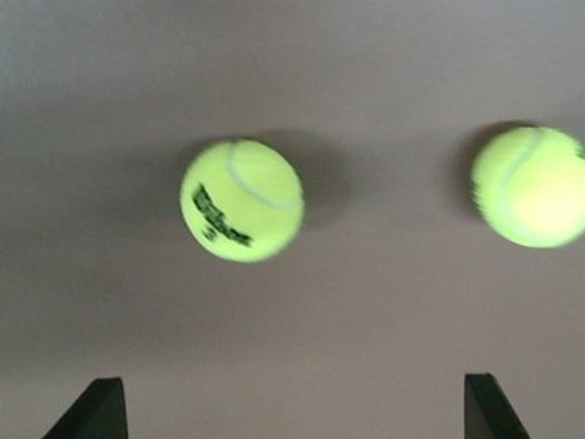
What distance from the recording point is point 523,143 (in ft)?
0.98

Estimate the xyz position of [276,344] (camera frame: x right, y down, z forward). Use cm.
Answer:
(-1.1, 8.8, 41.7)

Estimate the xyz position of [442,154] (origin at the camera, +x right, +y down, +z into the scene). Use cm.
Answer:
(9.2, -4.0, 34.3)

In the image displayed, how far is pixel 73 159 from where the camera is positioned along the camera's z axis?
36.5 cm

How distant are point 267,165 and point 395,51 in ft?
0.32

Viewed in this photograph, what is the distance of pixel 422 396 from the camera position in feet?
1.41

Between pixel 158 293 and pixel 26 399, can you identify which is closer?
pixel 158 293

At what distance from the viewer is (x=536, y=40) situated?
308 mm

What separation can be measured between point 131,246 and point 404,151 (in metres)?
0.19

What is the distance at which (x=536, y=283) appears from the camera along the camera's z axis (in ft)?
1.24

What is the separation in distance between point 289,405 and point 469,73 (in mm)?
273

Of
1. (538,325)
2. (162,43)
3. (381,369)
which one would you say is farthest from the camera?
(381,369)

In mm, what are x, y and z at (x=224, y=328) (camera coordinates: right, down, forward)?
(-47, 75, 414)

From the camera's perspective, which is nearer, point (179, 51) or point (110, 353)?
point (179, 51)

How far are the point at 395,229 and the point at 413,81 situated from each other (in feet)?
0.32

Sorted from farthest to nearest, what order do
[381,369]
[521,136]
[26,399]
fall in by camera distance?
[26,399]
[381,369]
[521,136]

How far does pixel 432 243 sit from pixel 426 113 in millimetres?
87

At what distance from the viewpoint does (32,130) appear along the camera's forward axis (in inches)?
14.10

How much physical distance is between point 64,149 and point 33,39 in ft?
0.22

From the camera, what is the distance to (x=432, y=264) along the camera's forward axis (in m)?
0.38

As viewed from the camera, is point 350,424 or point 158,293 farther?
point 350,424

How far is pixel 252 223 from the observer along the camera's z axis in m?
0.31

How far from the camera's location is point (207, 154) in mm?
318
